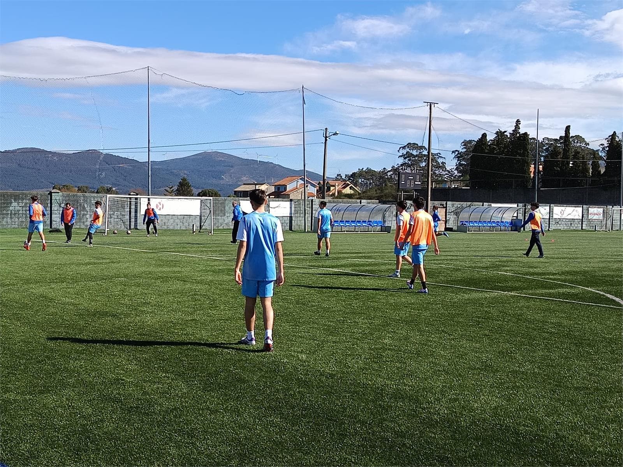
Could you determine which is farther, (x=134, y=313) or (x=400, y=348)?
(x=134, y=313)

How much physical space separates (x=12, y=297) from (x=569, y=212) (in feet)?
191

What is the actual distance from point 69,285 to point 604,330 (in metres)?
9.79

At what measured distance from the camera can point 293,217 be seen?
47.6 metres

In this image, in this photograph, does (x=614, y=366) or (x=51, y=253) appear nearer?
(x=614, y=366)

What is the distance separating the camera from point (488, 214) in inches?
2126

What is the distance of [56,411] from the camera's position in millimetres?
5227

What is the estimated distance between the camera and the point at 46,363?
6.70 m

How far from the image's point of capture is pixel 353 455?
446 centimetres

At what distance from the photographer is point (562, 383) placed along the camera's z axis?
6281 millimetres

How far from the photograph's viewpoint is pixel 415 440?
15.5 feet

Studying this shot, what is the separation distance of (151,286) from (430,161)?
39.5m

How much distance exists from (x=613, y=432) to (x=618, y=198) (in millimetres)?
71491

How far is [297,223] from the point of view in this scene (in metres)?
47.6

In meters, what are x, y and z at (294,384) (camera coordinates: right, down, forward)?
(-0.16, 1.46, 6.11)

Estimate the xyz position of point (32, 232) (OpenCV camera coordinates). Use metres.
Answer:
(-9.59, -0.05, 21.64)

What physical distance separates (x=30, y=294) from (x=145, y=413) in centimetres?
718

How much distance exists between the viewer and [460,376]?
647 cm

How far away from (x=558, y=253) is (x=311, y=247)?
9.92 meters

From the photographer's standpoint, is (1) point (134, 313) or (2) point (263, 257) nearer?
(2) point (263, 257)

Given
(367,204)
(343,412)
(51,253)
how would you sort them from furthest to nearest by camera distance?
(367,204)
(51,253)
(343,412)

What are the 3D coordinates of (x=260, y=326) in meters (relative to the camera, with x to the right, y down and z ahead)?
(-0.72, 1.32, 8.91)

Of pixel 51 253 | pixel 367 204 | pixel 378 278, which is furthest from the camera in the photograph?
pixel 367 204
